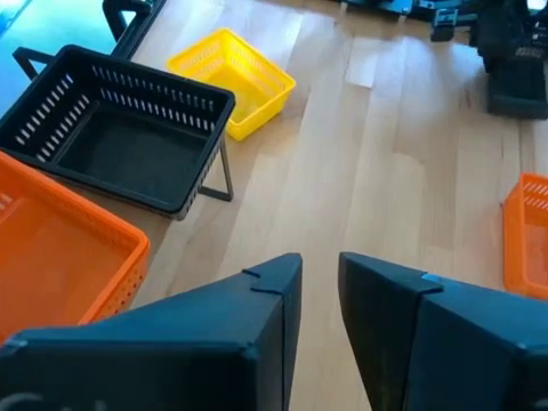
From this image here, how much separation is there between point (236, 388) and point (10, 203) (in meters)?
0.33

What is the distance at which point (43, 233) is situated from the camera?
0.29m

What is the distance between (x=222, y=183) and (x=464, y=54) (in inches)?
20.56

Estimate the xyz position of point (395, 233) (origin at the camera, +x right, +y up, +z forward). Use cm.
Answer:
(16.3, -3.8, 49.0)

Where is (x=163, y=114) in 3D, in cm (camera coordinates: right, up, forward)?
(-9.9, 8.2, 33.7)

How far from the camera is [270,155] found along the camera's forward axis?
1.783ft

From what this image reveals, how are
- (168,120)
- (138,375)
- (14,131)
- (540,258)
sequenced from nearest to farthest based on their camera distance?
(138,375), (14,131), (168,120), (540,258)

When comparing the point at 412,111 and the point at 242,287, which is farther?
the point at 412,111

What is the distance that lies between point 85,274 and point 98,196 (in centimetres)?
5.9

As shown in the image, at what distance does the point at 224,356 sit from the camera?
37 mm

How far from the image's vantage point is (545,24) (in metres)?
0.50

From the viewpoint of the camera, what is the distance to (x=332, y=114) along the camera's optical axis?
0.59 metres

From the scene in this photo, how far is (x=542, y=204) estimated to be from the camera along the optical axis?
49.8 centimetres

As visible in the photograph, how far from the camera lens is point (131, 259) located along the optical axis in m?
0.23

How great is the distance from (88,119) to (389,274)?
337mm

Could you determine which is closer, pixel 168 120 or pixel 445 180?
pixel 168 120

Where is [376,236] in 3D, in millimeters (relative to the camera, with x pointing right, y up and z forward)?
(135, -42, 486)

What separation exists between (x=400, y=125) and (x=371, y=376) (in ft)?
1.84

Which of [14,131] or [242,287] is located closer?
[242,287]

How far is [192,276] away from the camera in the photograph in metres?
0.45

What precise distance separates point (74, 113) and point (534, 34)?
1.969 ft

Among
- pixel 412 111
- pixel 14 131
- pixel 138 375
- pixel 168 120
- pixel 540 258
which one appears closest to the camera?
pixel 138 375

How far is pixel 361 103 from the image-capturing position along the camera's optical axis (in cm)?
60.4
